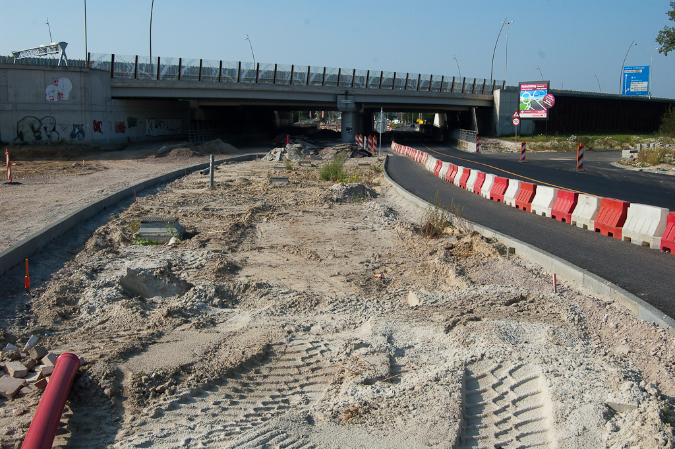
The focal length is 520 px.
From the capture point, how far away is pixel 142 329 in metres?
6.39

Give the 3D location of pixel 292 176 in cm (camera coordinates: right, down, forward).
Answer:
(-208, -222, 2420)

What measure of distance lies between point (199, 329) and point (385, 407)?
283 centimetres

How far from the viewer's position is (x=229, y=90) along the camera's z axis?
136 feet

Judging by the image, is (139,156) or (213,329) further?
(139,156)

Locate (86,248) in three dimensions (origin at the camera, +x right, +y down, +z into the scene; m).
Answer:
(-4.83, 0.47, 10.10)

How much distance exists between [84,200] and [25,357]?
11278mm

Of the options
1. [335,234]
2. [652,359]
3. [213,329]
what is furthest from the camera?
[335,234]

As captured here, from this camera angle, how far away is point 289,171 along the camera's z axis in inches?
1027

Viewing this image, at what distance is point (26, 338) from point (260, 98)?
39.4 metres

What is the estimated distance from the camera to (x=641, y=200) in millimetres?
15586

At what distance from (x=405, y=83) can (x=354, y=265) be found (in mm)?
44896

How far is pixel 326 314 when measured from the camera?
6.91m

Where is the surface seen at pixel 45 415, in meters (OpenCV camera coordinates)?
(-2.28, 1.49, 4.10)

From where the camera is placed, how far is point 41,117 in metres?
33.8

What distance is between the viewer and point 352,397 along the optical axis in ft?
15.5

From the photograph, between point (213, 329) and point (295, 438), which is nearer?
point (295, 438)

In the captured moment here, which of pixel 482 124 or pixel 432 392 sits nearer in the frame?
pixel 432 392

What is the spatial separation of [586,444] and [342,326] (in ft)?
10.1

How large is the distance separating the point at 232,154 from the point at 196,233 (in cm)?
2700

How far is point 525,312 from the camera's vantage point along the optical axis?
6781 millimetres

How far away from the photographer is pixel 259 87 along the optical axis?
140 ft

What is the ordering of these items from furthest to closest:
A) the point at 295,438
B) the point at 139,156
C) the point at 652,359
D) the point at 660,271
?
the point at 139,156, the point at 660,271, the point at 652,359, the point at 295,438
